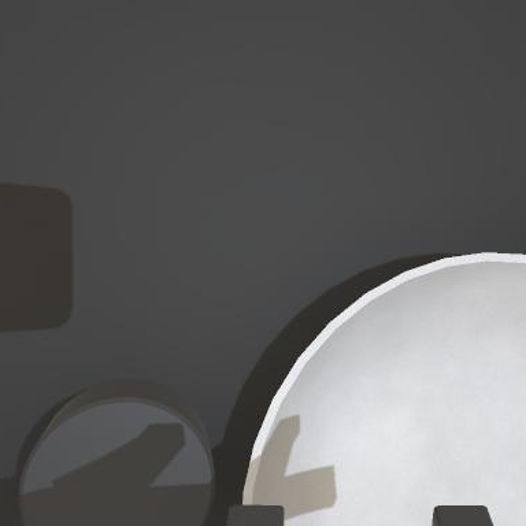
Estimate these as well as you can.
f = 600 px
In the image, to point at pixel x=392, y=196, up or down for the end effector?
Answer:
up
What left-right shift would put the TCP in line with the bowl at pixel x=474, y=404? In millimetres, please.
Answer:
right 57 millimetres
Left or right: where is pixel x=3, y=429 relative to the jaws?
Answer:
left
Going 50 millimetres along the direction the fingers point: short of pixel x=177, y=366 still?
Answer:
yes
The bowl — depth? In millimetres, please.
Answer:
244 millimetres
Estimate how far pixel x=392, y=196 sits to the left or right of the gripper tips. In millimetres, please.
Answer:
right 23 millimetres
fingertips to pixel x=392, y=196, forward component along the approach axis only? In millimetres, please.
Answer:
140 millimetres
